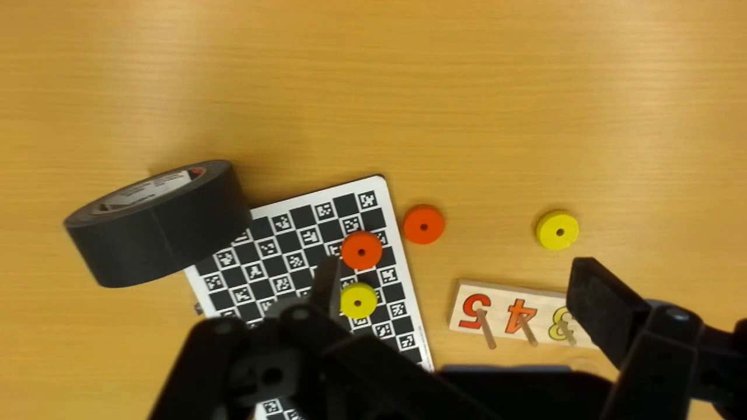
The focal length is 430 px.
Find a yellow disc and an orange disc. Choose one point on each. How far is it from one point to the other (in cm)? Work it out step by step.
Yellow disc: pixel (558, 225), depth ≈ 38.9 cm
Orange disc: pixel (362, 249), depth ≈ 39.8 cm
Offset in the image plane ≈ 18.0 cm
Depth offset = 39.8 − 38.9 = 0.9 cm
Straight-line distance = √(offset in the image plane² + depth offset²) = √(18.0² + 0.9²) = 18.0 cm
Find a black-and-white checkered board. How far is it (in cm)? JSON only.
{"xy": [258, 273], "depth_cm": 40.4}
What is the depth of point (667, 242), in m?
0.404
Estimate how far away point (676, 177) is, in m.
0.378
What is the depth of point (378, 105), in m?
0.359
